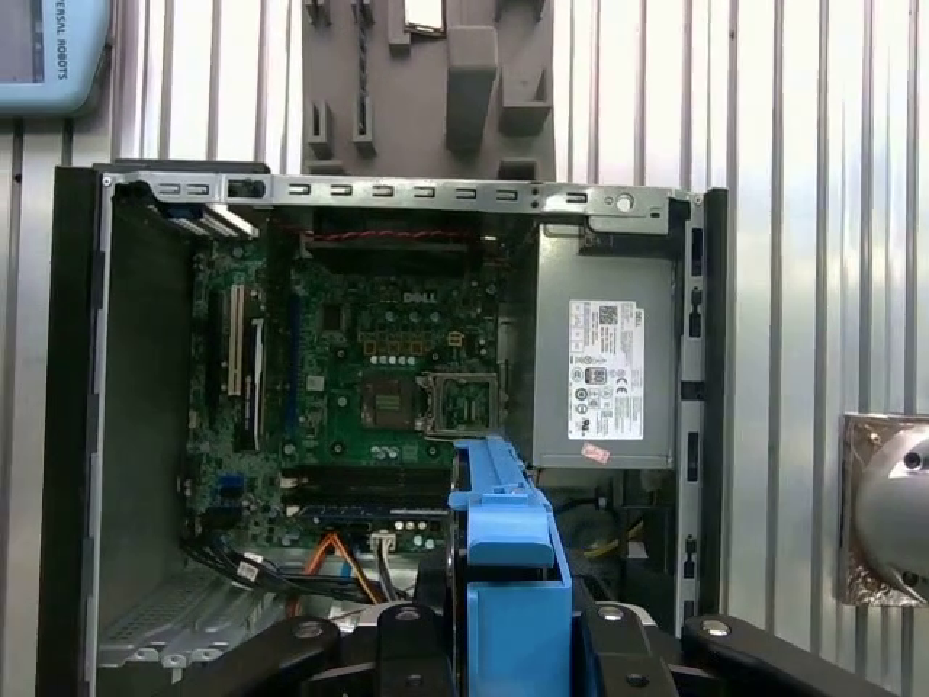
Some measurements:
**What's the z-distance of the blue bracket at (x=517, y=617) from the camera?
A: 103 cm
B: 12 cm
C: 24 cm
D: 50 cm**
B

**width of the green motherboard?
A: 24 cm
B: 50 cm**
A

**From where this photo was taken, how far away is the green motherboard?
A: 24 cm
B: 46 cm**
B

